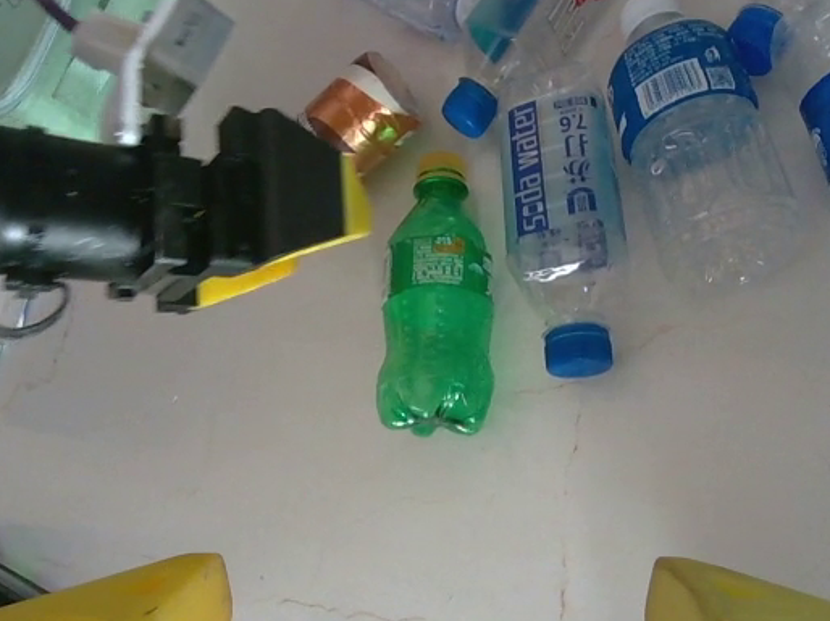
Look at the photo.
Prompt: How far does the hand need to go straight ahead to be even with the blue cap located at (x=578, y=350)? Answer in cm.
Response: 19.9 centimetres.

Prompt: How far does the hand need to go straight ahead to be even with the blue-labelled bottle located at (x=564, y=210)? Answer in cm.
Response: 23.6 centimetres.

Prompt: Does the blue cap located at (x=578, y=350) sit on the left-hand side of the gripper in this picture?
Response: Nope

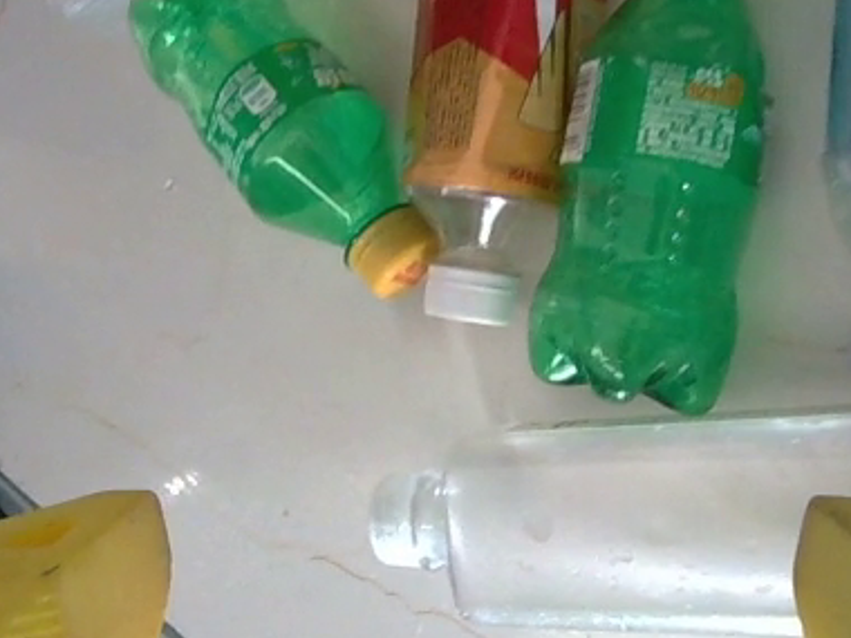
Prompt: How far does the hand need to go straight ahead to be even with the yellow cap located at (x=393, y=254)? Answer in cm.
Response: 19.0 centimetres.

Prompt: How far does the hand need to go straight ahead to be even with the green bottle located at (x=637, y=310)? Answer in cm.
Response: 14.2 centimetres.

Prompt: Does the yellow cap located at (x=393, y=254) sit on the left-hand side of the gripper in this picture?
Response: Yep

